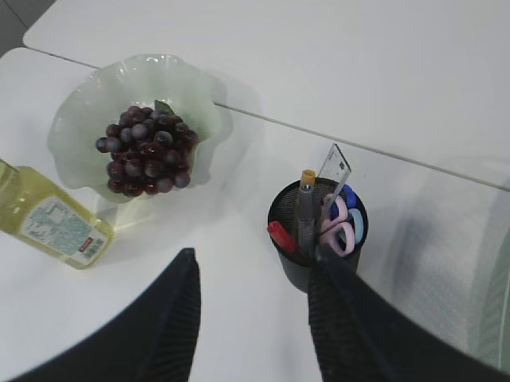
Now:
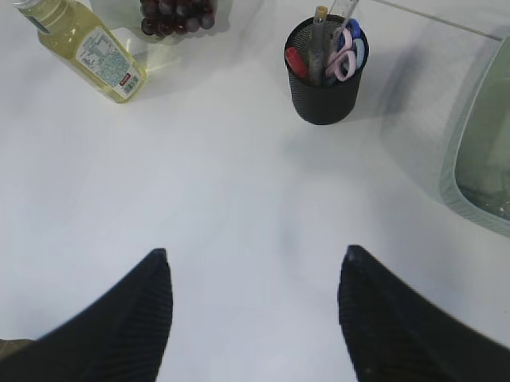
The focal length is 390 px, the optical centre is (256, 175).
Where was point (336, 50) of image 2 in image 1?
[329, 218]
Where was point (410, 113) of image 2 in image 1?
[425, 281]
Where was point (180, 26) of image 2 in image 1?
[151, 185]
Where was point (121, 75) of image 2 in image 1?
[81, 241]
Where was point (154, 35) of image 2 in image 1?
[122, 194]
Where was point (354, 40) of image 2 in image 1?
[349, 211]
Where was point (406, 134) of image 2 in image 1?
[425, 309]
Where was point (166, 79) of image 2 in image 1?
[137, 239]
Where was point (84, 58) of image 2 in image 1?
[31, 231]
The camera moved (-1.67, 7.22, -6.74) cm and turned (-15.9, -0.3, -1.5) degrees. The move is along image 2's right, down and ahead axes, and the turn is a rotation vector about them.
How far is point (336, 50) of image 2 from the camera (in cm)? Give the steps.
Match in image 1: (329, 218)
Lens distortion: small
Without the rotation = (329, 218) rotated by (15.9, 0.3, 1.5) degrees = (332, 111)
Parallax in y = 111 - 50 = 61 px
Pixels from centre = 111 - 175 = -64 px
Depth = (focal length * move down - pixels from centre * move ahead) / parallax = (390 * 7.22 - (-64) * (-6.74)) / 61 = (2815.8 - 431.36) / 61 = 2384.44 / 61 = 39.1 cm
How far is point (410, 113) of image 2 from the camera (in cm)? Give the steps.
Match in image 1: (425, 281)
Lens distortion: small
Without the rotation = (425, 281) rotated by (15.9, 0.3, 1.5) degrees = (420, 175)
Parallax in y = 175 - 113 = 62 px
Pixels from centre = 175 - 175 = 0 px
Depth = (focal length * move down - pixels from centre * move ahead) / parallax = (390 * 7.22 - 0 * (-6.74)) / 62 = (2815.8 - 0) / 62 = 2815.8 / 62 = 45.4 cm
